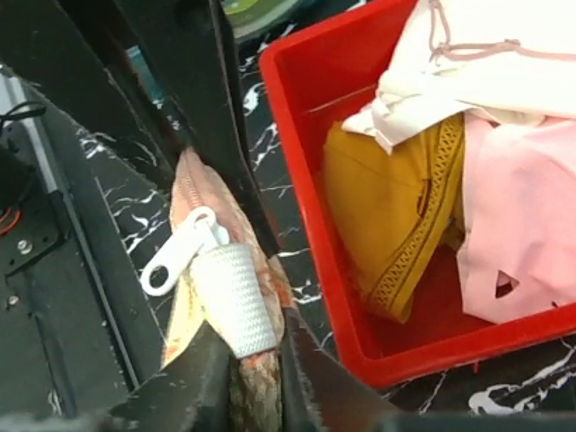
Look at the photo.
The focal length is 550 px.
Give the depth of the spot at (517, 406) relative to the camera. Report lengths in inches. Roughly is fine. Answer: 14in.
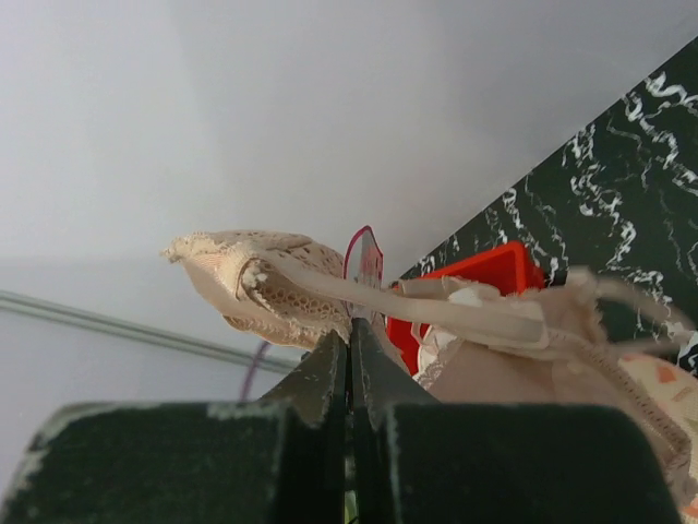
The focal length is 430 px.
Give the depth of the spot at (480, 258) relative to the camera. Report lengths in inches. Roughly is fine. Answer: 26in.
